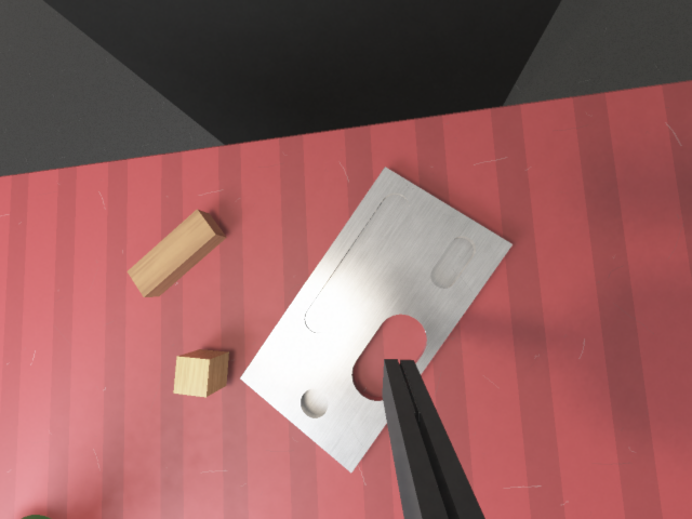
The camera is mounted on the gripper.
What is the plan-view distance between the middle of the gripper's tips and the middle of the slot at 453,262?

7.1cm.

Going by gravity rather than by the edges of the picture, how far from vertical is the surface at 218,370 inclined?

0°.

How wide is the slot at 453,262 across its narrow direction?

1.9cm.

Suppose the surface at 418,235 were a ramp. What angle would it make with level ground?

0°.

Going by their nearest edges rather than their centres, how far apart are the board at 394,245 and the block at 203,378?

1.6cm.

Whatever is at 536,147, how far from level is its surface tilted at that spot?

0°.

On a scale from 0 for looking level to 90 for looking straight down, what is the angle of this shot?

79°.

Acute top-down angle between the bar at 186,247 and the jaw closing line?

41°.

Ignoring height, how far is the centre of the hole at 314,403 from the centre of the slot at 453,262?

15.0cm.

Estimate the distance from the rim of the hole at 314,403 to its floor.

0.8cm.

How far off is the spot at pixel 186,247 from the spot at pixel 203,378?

10.7cm.

